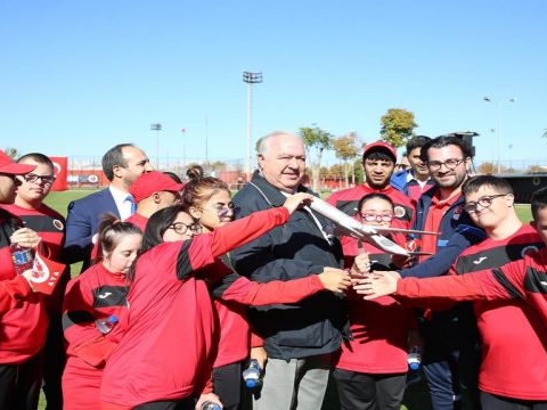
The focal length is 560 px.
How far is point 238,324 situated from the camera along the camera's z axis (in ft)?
12.5

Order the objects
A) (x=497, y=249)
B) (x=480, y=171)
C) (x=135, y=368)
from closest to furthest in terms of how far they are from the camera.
(x=135, y=368)
(x=497, y=249)
(x=480, y=171)

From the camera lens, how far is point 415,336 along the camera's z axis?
14.1ft

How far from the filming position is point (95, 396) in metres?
3.56

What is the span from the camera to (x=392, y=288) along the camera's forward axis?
12.1 ft

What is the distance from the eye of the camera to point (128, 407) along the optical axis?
301 centimetres

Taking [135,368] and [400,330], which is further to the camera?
[400,330]

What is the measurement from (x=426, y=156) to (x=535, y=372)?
1988mm

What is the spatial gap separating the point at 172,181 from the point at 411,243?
2070mm

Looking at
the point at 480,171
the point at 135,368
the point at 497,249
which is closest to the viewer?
the point at 135,368

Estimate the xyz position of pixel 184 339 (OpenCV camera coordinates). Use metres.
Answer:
(-0.50, 0.76, 3.14)

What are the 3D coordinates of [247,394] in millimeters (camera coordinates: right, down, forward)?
(-183, 1367, 4017)

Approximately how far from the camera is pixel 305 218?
388 centimetres

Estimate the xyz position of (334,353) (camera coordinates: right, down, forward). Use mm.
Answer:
(451, 1099, 4099)

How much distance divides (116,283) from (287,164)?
1.43 meters

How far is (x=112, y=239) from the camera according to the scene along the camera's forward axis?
12.6 feet

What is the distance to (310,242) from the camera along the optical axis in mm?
3833

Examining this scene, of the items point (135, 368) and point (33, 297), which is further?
point (33, 297)

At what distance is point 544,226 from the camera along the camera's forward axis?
311cm

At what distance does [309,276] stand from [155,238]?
1007 mm

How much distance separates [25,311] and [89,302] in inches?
15.7

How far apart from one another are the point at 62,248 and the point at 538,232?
152 inches

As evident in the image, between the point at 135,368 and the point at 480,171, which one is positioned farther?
the point at 480,171
